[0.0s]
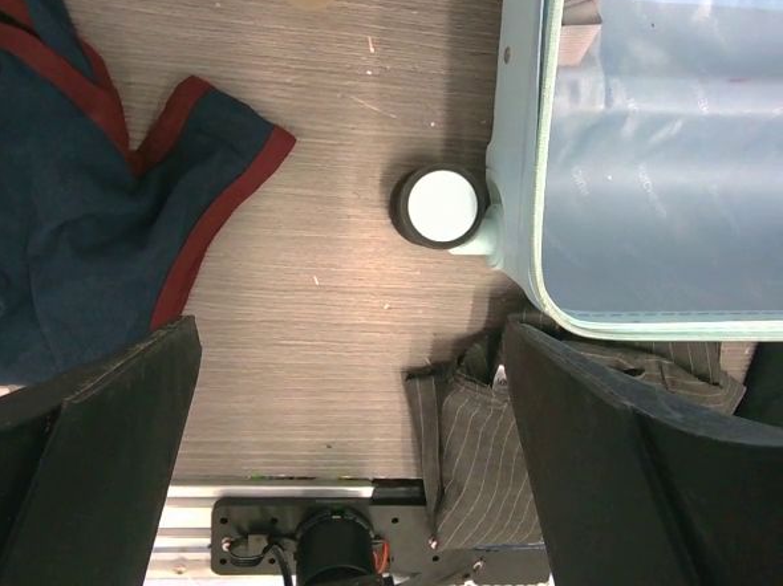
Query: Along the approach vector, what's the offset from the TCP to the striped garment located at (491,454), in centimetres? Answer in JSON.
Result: {"value_cm": 5.6}
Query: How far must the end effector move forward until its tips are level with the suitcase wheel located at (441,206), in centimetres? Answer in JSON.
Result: {"value_cm": 15.7}
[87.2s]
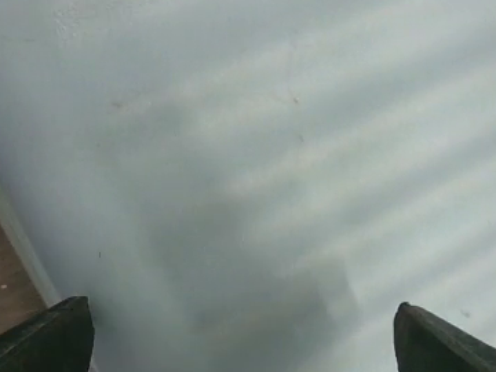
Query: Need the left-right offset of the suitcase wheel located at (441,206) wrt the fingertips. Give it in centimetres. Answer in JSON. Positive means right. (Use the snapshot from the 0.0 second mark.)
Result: {"right_cm": 5.3}
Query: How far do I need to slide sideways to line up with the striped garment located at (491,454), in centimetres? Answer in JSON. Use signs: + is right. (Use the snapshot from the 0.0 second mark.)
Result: {"right_cm": 9.9}
